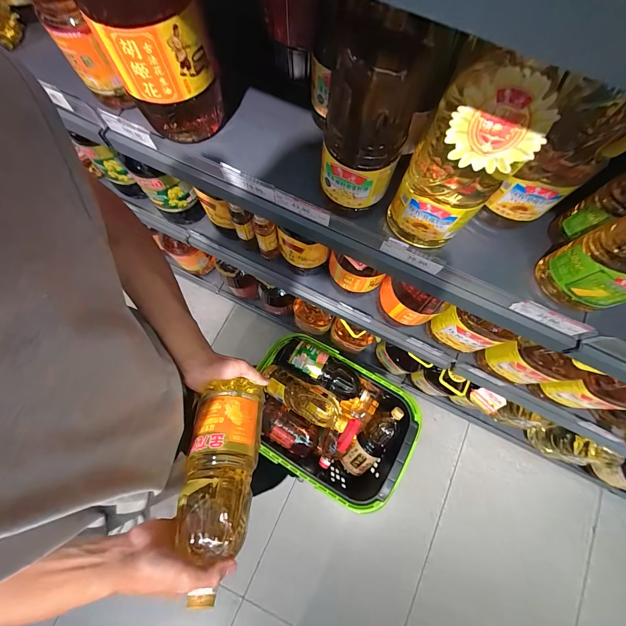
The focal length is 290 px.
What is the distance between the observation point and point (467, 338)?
0.716 m

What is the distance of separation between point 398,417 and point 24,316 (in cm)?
88.7

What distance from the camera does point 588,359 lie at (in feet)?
1.586

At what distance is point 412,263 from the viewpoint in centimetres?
48.0

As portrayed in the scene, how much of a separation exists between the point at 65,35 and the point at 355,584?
5.667 ft

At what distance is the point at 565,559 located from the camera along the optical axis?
1.106m

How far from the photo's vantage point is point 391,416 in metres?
0.909

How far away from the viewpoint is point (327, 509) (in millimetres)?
1244

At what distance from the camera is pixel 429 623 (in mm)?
1173

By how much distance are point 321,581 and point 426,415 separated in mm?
785

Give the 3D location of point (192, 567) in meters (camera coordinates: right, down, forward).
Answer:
(-0.139, 0.294, 0.339)

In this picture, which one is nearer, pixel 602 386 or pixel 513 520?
pixel 602 386

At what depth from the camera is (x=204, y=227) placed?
923 mm

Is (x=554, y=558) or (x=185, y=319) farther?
(x=554, y=558)

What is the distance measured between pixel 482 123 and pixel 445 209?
0.409ft

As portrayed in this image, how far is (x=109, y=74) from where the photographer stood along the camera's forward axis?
0.478m

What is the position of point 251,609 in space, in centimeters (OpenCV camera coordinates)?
(-23.4, 112.5, 111.5)

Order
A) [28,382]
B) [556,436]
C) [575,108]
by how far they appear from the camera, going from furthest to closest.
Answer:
[556,436], [575,108], [28,382]

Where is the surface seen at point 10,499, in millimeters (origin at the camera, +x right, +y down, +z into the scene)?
(-212, 130, 205)

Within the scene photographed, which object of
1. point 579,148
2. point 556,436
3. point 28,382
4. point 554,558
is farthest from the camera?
point 554,558

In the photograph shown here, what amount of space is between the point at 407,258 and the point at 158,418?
0.437 m

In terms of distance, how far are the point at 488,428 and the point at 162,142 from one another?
140.6cm

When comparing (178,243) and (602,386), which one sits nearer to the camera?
(602,386)
